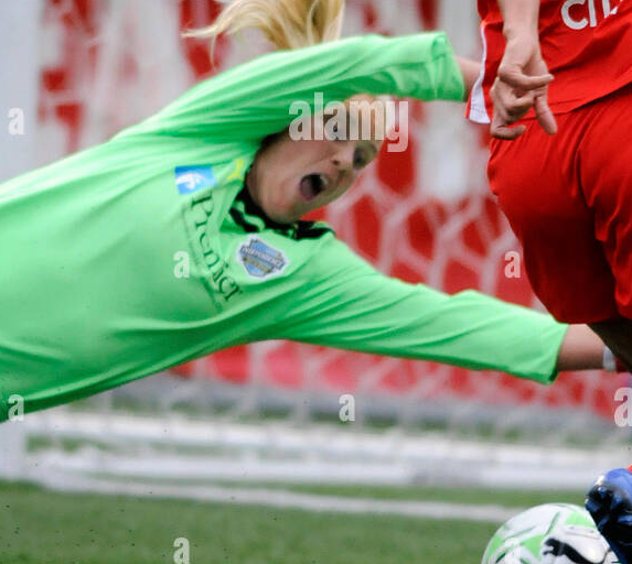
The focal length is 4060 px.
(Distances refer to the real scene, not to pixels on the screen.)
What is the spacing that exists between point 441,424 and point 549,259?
7280mm

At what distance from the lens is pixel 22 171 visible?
11.3 m

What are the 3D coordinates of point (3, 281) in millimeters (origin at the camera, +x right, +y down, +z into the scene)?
(-578, -1, 7515)

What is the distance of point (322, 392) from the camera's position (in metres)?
14.1

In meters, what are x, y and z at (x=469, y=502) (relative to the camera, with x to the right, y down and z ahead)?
(0.46, 0.66, 12.13)

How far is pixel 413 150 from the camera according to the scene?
1426 cm

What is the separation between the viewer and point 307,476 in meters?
12.7

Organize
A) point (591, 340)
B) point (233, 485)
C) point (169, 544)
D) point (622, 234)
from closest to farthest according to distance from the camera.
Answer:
point (622, 234) < point (591, 340) < point (169, 544) < point (233, 485)

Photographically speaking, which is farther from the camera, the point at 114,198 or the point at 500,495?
the point at 500,495

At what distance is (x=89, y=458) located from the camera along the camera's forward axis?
12627 mm

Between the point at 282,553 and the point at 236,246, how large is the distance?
2.41 meters

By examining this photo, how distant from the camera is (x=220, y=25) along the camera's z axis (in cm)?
812

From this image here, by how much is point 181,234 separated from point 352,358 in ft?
22.0

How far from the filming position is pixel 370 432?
13.8 metres

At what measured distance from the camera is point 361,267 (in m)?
8.14

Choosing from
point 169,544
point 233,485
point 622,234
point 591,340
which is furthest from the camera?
point 233,485

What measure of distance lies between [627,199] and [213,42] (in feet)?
4.69

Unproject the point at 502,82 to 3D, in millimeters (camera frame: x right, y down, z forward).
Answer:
(287, -308, 6234)

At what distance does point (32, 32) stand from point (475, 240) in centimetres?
312

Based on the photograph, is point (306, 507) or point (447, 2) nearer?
point (306, 507)

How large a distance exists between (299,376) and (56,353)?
6794mm

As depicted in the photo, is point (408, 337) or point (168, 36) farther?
point (168, 36)

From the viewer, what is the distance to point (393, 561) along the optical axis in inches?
391
